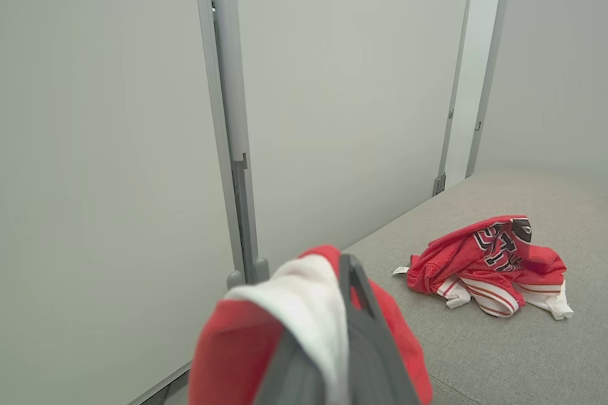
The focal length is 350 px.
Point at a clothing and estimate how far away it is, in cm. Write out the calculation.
Position in the image: (481, 265)
Edge pixels: (411, 262), (565, 268)
Apparent size = √((565 - 411)² + (268 - 262)²) = 154 px
Real size ≈ 22.1 cm
Depth = focal length × real size / apparent size = 350 × 22.1 / 154 = 50.2 cm
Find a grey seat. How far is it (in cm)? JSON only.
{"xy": [535, 374], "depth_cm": 40.3}
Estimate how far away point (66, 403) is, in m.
0.570
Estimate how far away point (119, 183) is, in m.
0.543
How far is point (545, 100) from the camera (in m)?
1.264
